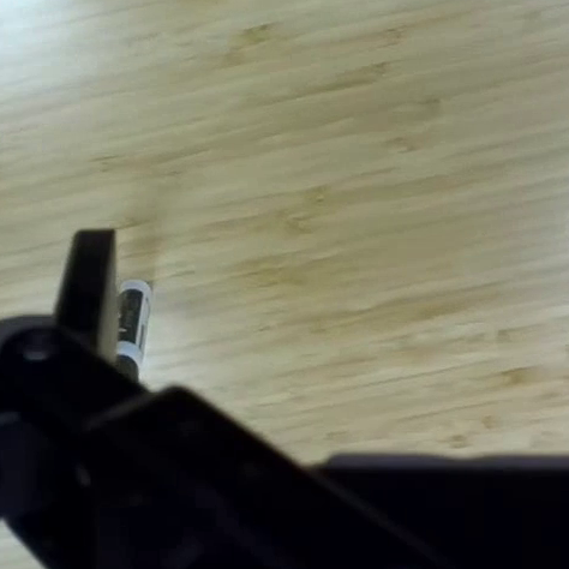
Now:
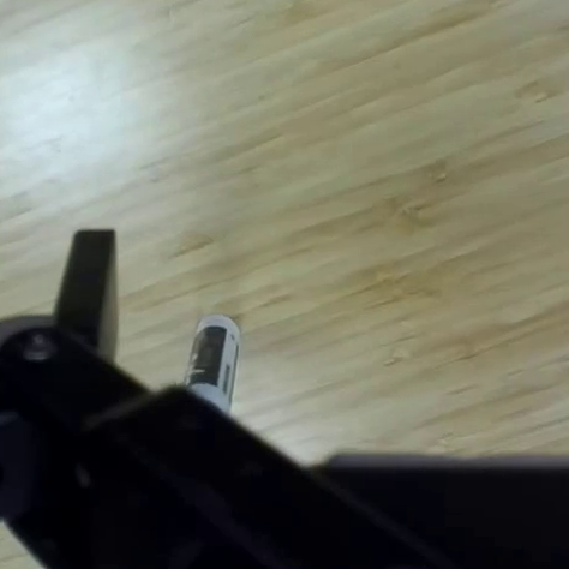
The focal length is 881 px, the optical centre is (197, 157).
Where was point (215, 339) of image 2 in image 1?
[134, 302]
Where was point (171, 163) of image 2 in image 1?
[117, 159]
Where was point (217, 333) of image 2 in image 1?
[136, 296]
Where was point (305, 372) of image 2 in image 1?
[198, 328]
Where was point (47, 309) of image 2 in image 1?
[3, 257]
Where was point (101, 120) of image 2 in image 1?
[66, 118]
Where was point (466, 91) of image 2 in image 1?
[349, 137]
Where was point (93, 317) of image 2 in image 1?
on the gripper
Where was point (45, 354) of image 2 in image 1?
on the gripper
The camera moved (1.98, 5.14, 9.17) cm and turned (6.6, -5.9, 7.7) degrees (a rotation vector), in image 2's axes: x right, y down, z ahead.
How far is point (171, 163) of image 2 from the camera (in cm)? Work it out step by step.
In image 1: (117, 159)
Lens distortion: small
Without the rotation = (117, 159) rotated by (-6.6, 5.9, -7.7) degrees = (215, 265)
Shift in y = 265 − 163 = 102 px
Pixels from centre = 265 − 157 = 108 px
Depth = (focal length × move down − pixels from centre × move ahead) ÷ shift = (881 × 5.14 − 108 × 9.17) ÷ 102 = (4528.34 − 990.36) ÷ 102 = 3537.98 ÷ 102 = 34.7 cm
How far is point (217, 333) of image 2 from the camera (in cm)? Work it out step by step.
In image 1: (136, 296)
Lens distortion: small
Without the rotation = (136, 296) rotated by (-6.6, 5.9, -7.7) degrees = (253, 403)
Shift in y = 403 − 333 = 70 px
Pixels from centre = 403 − 157 = 246 px
Depth = (focal length × move down − pixels from centre × move ahead) ÷ shift = (881 × 5.14 − 246 × 9.17) ÷ 70 = (4528.34 − 2255.82) ÷ 70 = 2272.52 ÷ 70 = 32.5 cm
